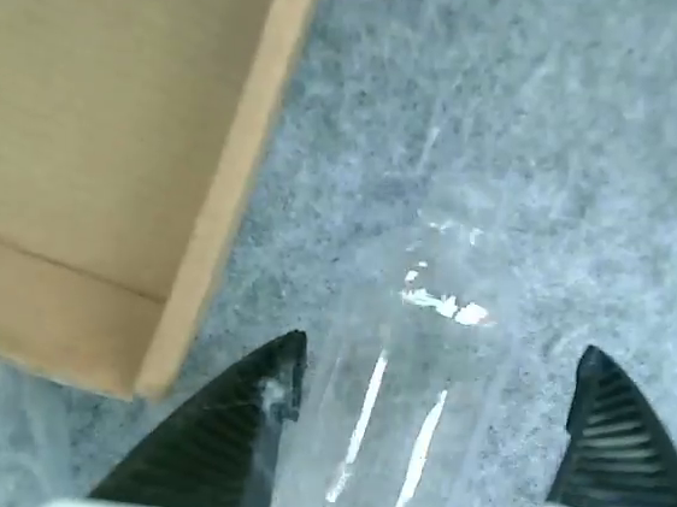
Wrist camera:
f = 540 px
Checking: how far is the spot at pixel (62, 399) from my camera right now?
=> about 6.1 inches
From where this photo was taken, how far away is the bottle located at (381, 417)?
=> about 6.1 inches
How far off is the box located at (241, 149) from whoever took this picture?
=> about 3.7 inches
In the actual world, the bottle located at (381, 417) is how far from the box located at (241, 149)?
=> about 3.7 inches
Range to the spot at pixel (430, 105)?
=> about 5.1 inches
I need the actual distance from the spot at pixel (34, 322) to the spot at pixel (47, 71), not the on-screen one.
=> about 2.3 inches
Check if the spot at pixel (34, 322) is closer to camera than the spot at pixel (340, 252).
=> yes
